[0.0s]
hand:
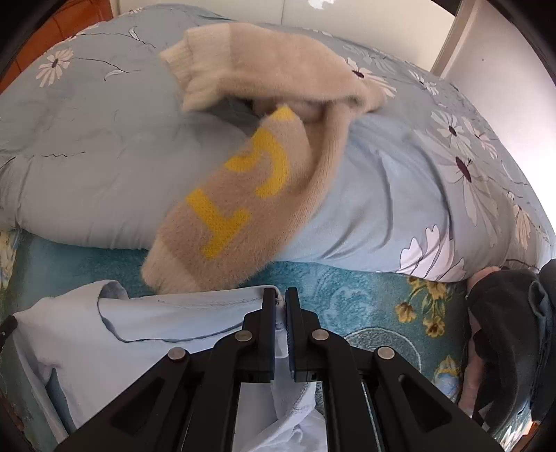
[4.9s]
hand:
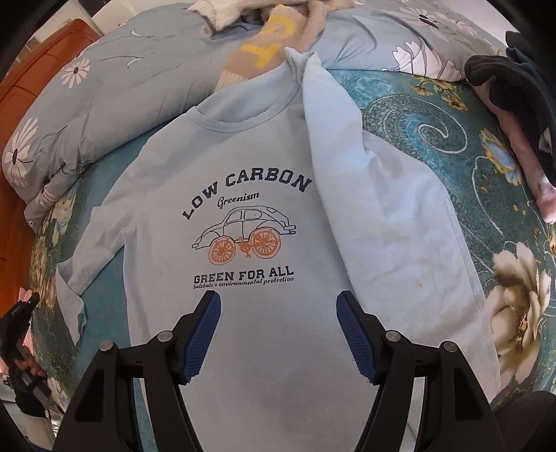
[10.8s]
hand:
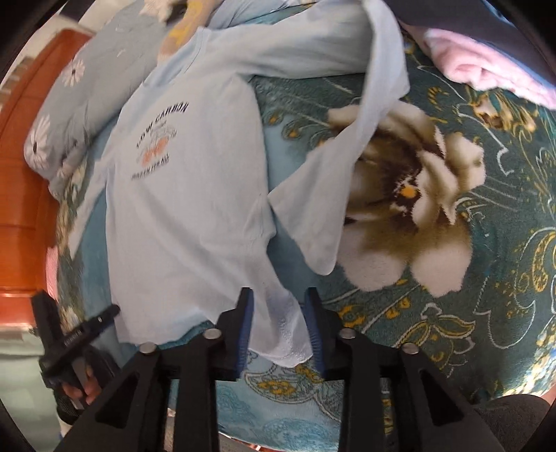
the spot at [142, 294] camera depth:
0.234 meters
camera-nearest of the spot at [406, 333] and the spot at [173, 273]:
the spot at [406, 333]
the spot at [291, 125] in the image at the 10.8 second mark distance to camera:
0.185 meters
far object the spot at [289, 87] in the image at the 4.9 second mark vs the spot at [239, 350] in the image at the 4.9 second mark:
the spot at [289, 87] in the image at the 4.9 second mark
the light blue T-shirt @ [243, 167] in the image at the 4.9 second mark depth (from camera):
0.208 meters
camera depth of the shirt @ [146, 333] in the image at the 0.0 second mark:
0.140 meters
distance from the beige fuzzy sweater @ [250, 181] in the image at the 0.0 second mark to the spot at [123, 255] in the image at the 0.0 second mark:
0.182 meters
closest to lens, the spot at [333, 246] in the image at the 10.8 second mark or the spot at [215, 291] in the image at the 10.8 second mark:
the spot at [333, 246] in the image at the 10.8 second mark
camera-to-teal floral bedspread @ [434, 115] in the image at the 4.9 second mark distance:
0.182 meters
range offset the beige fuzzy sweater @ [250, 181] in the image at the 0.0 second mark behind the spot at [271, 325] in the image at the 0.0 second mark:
0.093 meters
